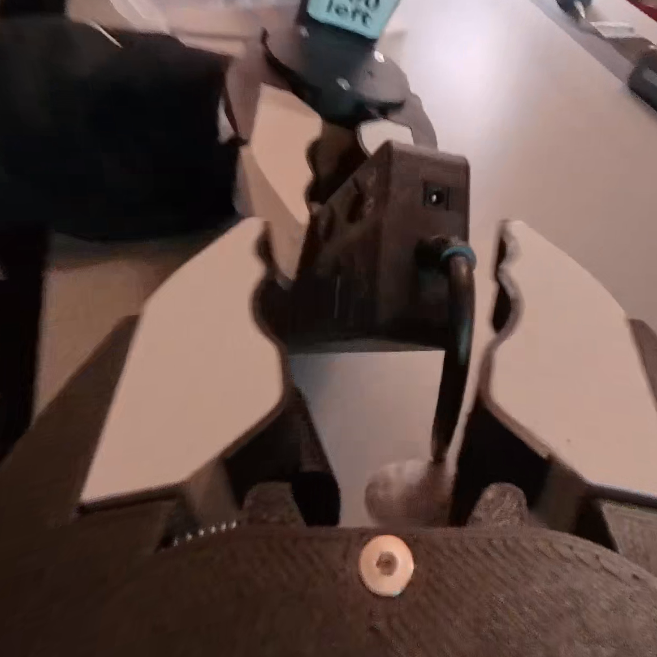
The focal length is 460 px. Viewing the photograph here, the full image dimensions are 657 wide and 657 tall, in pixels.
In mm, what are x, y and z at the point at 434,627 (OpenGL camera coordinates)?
(11, -29, -50)

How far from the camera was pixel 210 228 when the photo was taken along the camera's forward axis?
30.0 cm

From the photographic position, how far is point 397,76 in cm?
21.0

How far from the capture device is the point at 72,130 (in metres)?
0.247

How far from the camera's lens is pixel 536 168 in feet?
1.167

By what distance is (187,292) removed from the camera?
100 millimetres

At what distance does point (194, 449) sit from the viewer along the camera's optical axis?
0.073 metres

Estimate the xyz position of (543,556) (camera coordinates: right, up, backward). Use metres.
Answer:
(0.025, -0.024, -0.053)

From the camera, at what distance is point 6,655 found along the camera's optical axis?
57 millimetres

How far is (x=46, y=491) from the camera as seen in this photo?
70 mm

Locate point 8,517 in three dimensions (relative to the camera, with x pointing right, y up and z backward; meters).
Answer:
(-0.039, -0.022, -0.068)

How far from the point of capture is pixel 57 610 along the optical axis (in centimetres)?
6.0
